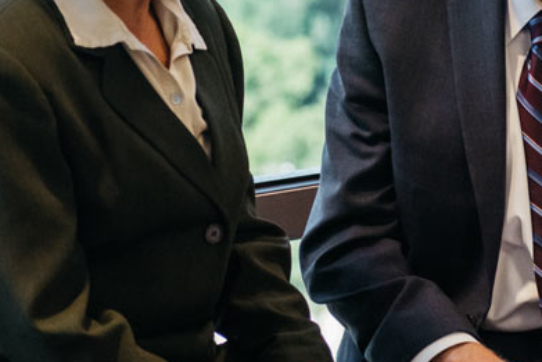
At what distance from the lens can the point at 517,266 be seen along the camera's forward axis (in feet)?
7.49

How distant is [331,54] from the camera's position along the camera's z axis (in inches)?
112

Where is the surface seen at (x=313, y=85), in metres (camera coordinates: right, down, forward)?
(0.09, -0.19, 2.85)

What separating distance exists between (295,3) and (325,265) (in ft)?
2.22

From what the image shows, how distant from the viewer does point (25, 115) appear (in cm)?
176

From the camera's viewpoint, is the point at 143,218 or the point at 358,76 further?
the point at 358,76

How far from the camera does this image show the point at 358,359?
7.88 feet

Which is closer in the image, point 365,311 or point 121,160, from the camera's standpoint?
point 121,160

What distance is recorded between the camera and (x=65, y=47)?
183 cm

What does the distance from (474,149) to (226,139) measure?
1.46ft

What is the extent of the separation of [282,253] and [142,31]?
0.44 metres

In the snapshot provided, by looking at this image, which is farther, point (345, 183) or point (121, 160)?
point (345, 183)

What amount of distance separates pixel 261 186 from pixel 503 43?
65cm

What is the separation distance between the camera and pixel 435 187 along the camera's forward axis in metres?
2.27

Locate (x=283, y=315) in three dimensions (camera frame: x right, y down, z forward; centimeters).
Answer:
(2, 20, 216)

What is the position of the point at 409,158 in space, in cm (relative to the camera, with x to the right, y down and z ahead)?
(22, -4, 227)

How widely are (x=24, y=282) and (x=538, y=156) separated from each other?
0.89 m

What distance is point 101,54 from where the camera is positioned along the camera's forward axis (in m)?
1.86

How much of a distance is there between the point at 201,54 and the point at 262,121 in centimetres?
71

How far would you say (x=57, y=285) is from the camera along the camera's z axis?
178cm

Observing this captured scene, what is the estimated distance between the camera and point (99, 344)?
178 cm
